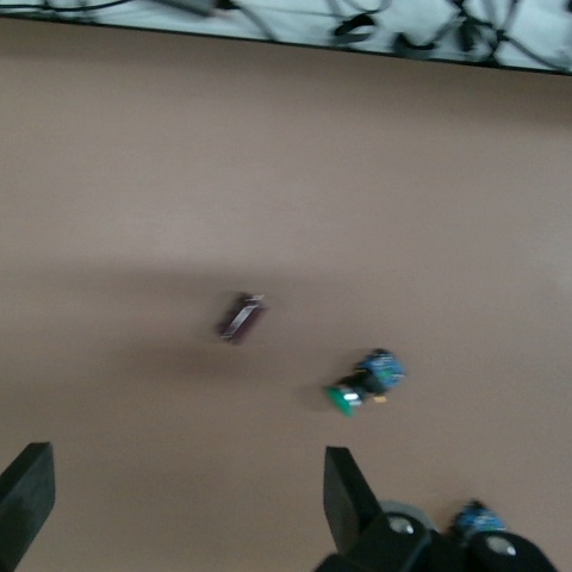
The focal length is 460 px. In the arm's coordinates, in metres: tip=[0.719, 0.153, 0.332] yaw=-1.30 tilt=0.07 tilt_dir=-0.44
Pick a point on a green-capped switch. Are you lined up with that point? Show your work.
Green-capped switch: pixel (364, 379)
Where the gripper would land: (196, 324)
Offset right in the image: about 0.179 m
Offset up in the image: about -0.063 m
Image right, in the arm's axes = (cos(yaw), sin(yaw)) = (cos(-1.30), sin(-1.30)) = (0.267, -0.964)
Image up, in the arm's axes = (-sin(yaw), cos(yaw)) = (0.964, 0.267)
Move = offset right * image right + offset up * image up = 0.179 * (0.267, -0.964) + (-0.063) * (0.964, 0.267) = (-0.013, -0.189) m
New position = tip + move = (0.719, 0.153) + (-0.013, -0.189) = (0.706, -0.036) m
Distance to move = sqrt((-0.013)^2 + (-0.189)^2) = 0.189 m
Lined up (within 0.02 m)? 0.189 >= 0.02, so no
